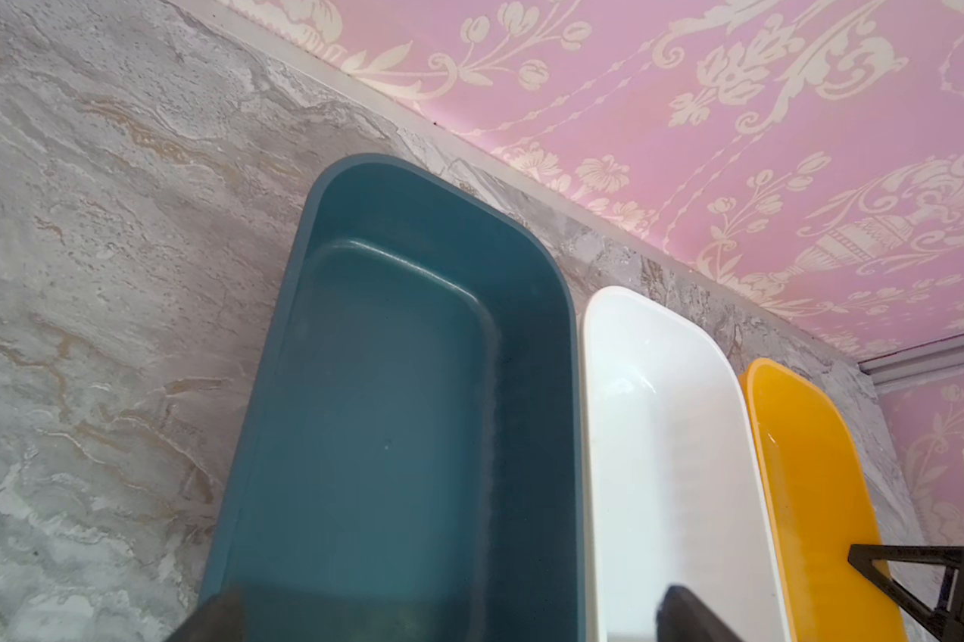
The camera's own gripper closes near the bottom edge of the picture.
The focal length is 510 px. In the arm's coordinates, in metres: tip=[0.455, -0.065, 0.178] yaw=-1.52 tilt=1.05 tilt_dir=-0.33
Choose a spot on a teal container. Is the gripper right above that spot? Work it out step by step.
Teal container: pixel (399, 548)
Where the gripper would land: (235, 609)
Gap right in the image ~ 0.074 m
Gap up in the image ~ 0.025 m
Image right, in the arm's axes = (cos(yaw), sin(yaw)) = (cos(-1.52), sin(-1.52)) = (0.051, -0.999)
Image up, in the arm's axes = (-sin(yaw), cos(yaw)) = (0.999, 0.051)
Move = gap right * image right + gap up * image up = 0.074 * (0.051, -0.999) + 0.025 * (0.999, 0.051) = (0.029, -0.073) m
Target = tip + move = (0.455, -0.065) + (0.029, -0.073) = (0.484, -0.138) m
Length of the move = sqrt(0.029**2 + (-0.073)**2) = 0.079 m
Lined up (within 0.02 m)? 0.079 >= 0.02, so no
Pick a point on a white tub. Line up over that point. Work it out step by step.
White tub: pixel (677, 523)
Where the gripper would land: (235, 609)
Gap right in the image ~ 0.293 m
Gap up in the image ~ 0.048 m
Image right, in the arm's axes = (cos(yaw), sin(yaw)) = (cos(-1.52), sin(-1.52)) = (0.051, -0.999)
Image up, in the arm's axes = (-sin(yaw), cos(yaw)) = (0.999, 0.051)
Move = gap right * image right + gap up * image up = 0.293 * (0.051, -0.999) + 0.048 * (0.999, 0.051) = (0.063, -0.290) m
Target = tip + move = (0.455, -0.065) + (0.063, -0.290) = (0.518, -0.355) m
Length of the move = sqrt(0.063**2 + (-0.290)**2) = 0.297 m
Lined up to begin with (within 0.02 m)? 0.297 >= 0.02, so no
